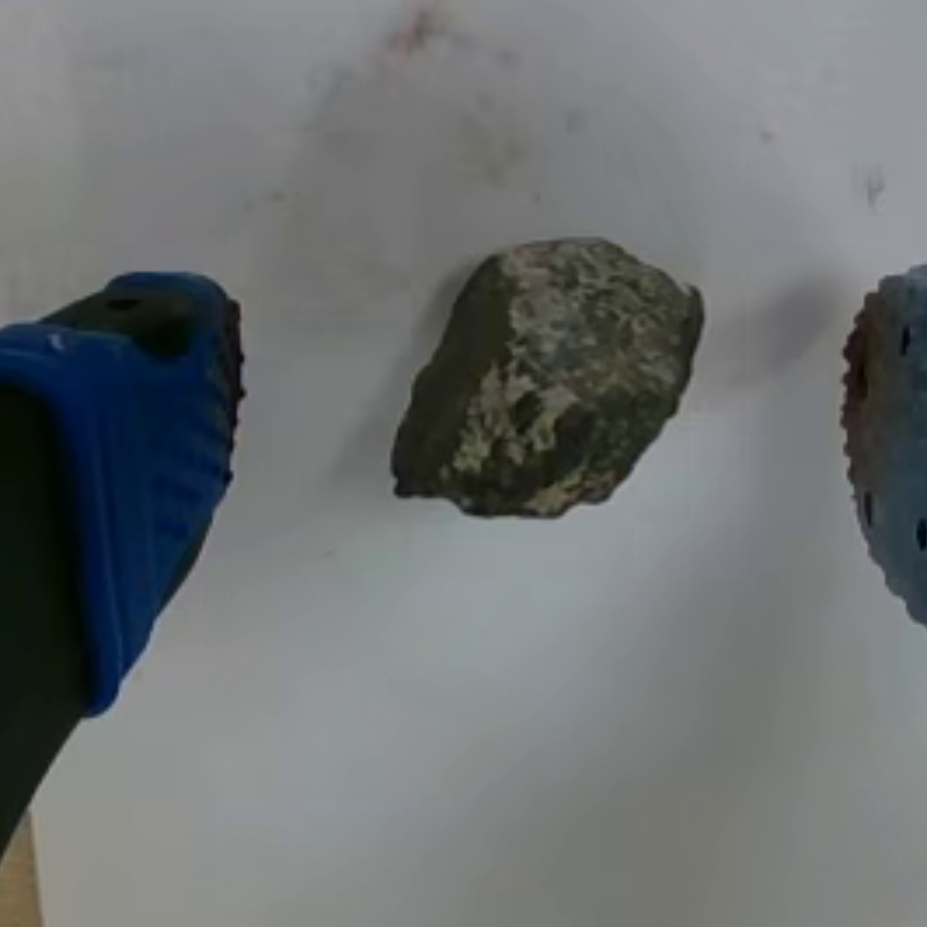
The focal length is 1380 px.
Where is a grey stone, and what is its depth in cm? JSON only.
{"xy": [555, 378], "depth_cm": 10.4}
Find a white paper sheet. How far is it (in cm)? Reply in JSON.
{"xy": [594, 824], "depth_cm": 14.7}
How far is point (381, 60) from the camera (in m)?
0.116
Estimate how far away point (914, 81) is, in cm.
11.4
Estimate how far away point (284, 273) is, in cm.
12.4
